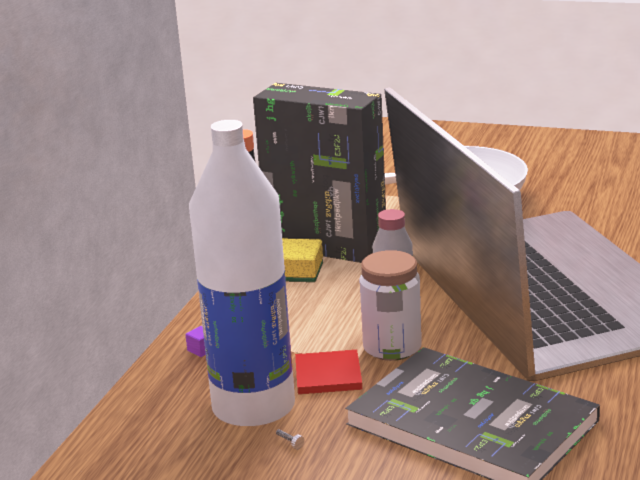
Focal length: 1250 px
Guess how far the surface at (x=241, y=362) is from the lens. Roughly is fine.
1.2m.
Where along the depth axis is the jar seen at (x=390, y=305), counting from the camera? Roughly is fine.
1.3m.
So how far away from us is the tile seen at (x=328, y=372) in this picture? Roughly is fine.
1.3m.
